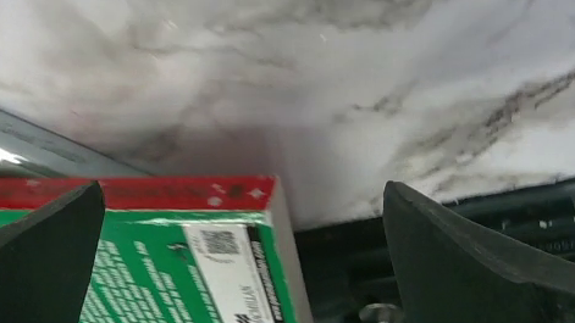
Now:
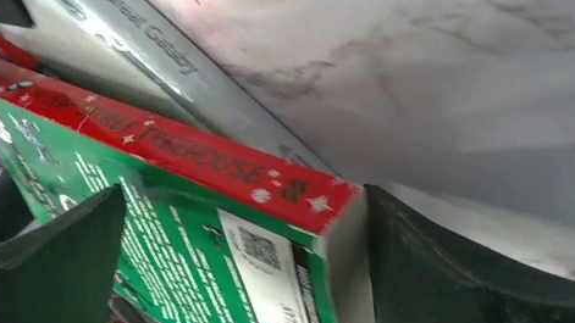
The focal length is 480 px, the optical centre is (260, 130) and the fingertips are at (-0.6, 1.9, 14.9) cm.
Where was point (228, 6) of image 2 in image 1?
[100, 111]
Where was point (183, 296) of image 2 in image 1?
out of view
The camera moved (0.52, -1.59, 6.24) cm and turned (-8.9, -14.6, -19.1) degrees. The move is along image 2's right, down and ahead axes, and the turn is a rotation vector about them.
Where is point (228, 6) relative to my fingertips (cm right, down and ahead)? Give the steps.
In image 1: (100, 111)
Lens distortion: small
With the camera's turn undone = (100, 111) rotated by (8.9, 14.6, 19.1) degrees = (250, 8)
Shift in x = 250 - 228 = 22 px
Pixels from centre = 250 - 260 = -10 px
Depth = (focal length * move right - pixels from centre * move ahead) / shift = (480 * 0.52 - (-10) * 6.24) / 22 = (249.6 - (-62.4)) / 22 = 312 / 22 = 14.2 cm
Right of the camera = (x - centre x) * depth / focal length = (228 - 260) * 14.2 / 480 = -0.9 cm
Down from the camera = (y - centre y) * depth / focal length = (6 - 130) * 14.2 / 480 = -3.7 cm
Offset = (right, down, depth) - fingertips = (-0.9, -3.7, 14.2) - (-0.6, 1.9, 14.9) = (-0.3, -5.6, -0.7) cm
Between the fingers? no
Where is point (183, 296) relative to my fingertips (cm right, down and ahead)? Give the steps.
In image 1: out of view, so can't triangulate
Depth: about 19.3 cm
Right of the camera = (x - centre x) * depth / focal length = (183 - 260) * 19.3 / 480 = -3.1 cm
Down from the camera = (y - centre y) * depth / focal length = (296 - 130) * 19.3 / 480 = 6.7 cm
Offset = (right, down, depth) - fingertips = (-3.1, 6.7, 19.3) - (-0.6, 1.9, 14.9) = (-2.5, 4.8, 4.4) cm
Between the fingers? no
